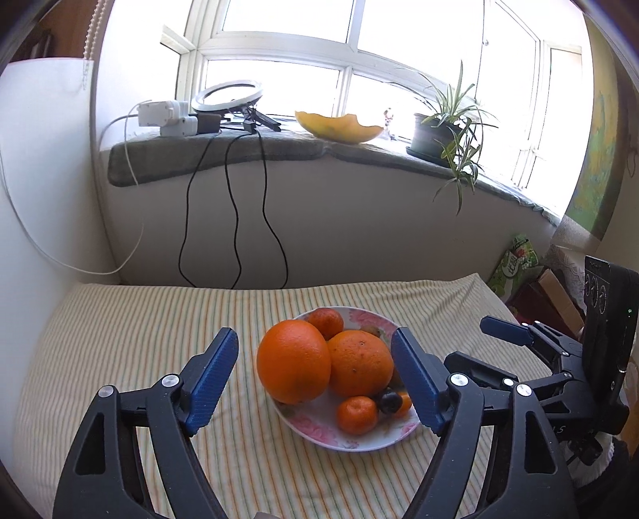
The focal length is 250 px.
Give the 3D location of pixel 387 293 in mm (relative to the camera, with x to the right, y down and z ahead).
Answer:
(117, 45, 381)

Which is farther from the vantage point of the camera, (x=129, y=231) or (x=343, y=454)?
(x=129, y=231)

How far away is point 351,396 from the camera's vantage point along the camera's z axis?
20.1 centimetres

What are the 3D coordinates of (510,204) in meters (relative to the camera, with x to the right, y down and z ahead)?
(0.604, -0.189, 0.561)

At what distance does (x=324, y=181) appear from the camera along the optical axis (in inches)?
17.23

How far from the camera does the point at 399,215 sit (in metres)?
0.52

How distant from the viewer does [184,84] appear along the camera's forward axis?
73.6 centimetres

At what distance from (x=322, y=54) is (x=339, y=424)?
126.7 cm

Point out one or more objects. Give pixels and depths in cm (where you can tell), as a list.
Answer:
- striped cloth (139, 319): 26.1 cm
- power strip (167, 116): 31.0 cm
- grey-padded windowsill (279, 149): 38.8 cm
- ring light (227, 93)
- white wall (359, 236): 52.9 cm
- yellow bowl (340, 125): 38.4 cm

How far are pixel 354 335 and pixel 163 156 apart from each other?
1.365 feet

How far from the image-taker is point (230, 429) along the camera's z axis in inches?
7.29

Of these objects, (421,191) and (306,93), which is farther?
(306,93)

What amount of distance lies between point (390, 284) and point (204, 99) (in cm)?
81.8

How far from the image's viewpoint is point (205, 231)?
42.4 cm

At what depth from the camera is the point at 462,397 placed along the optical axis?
60 mm

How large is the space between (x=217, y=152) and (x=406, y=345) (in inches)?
15.77

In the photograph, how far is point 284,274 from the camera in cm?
55.5

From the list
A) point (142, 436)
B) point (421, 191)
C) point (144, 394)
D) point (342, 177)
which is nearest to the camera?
point (144, 394)
